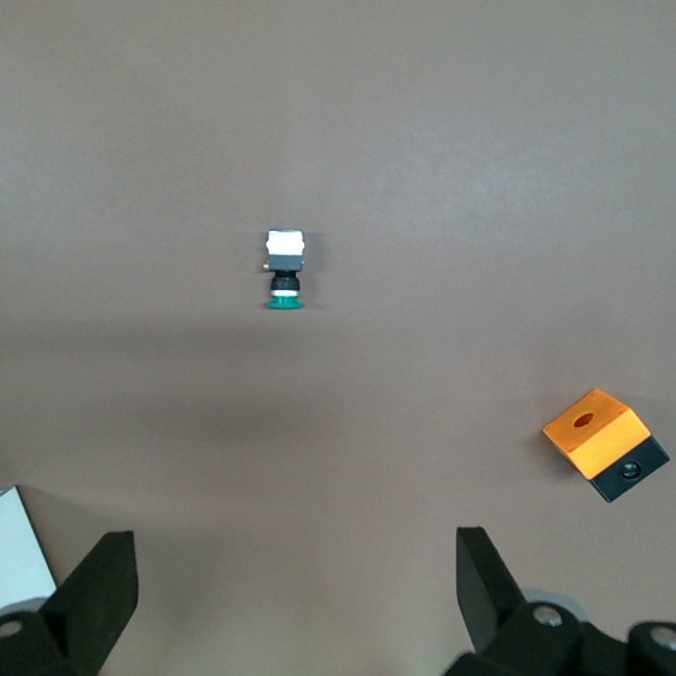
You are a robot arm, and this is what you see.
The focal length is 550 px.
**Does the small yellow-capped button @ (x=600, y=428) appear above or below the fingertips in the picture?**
Above.

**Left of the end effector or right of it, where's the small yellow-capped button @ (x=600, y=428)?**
Right.

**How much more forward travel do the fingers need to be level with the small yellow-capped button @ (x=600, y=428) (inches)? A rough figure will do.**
13 in.

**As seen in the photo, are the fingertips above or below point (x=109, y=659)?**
Above.

